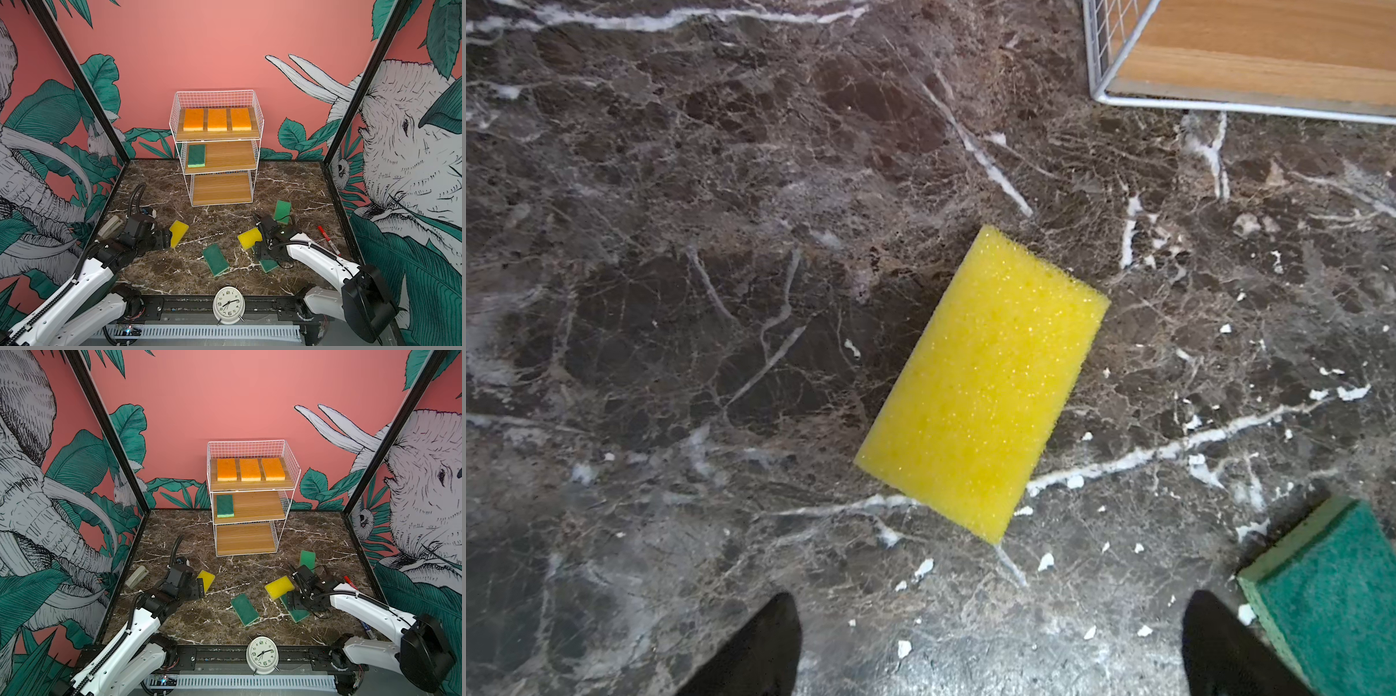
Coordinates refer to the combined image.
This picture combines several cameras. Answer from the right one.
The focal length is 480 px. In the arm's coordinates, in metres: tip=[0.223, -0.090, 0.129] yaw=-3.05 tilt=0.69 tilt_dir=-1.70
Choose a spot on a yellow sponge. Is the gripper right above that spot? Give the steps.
Yellow sponge: pixel (983, 383)
Where the gripper would land: (932, 527)
Gap right in the image ~ 0.019 m
Gap up in the image ~ 0.057 m
Image right, in the arm's axes = (cos(yaw), sin(yaw)) = (cos(-3.05), sin(-3.05)) = (-0.996, -0.091)
Image up, in the arm's axes = (-sin(yaw), cos(yaw)) = (0.091, -0.996)
Move = gap right * image right + gap up * image up = 0.019 * (-0.996, -0.091) + 0.057 * (0.091, -0.996) = (-0.014, -0.059) m
Target = tip + move = (0.223, -0.090) + (-0.014, -0.059) = (0.209, -0.149) m
Distance to move = sqrt((-0.014)**2 + (-0.059)**2) = 0.061 m
Lined up (within 0.02 m)? 0.061 >= 0.02, so no
